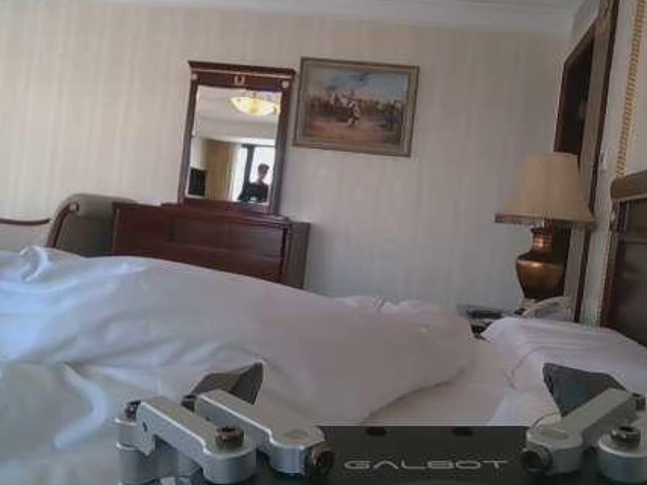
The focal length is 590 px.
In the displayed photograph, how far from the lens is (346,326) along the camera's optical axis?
3.035ft

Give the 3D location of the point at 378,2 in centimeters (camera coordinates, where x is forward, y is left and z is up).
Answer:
(393.0, -36.9, 160.9)

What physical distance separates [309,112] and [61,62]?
6.106ft

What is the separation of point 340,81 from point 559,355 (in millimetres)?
2999

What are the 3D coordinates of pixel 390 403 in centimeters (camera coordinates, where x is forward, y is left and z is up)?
(116.3, -13.3, -31.8)

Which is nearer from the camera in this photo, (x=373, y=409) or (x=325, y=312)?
(x=325, y=312)

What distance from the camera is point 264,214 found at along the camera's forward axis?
13.194 ft

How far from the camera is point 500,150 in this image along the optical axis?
379.2 cm

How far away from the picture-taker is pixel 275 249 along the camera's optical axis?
360.1 centimetres

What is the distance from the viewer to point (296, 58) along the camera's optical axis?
13.286ft

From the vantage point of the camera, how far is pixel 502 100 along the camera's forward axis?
148.96 inches

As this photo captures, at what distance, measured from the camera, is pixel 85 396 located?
0.669 meters

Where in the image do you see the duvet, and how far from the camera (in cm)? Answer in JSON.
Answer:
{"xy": [125, 328], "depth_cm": 72.1}

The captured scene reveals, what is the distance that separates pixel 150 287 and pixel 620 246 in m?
1.709

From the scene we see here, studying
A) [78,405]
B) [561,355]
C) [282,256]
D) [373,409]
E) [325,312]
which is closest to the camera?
[78,405]

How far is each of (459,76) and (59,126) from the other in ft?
9.340

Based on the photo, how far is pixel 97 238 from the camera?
388.0 centimetres

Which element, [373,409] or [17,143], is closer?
[373,409]
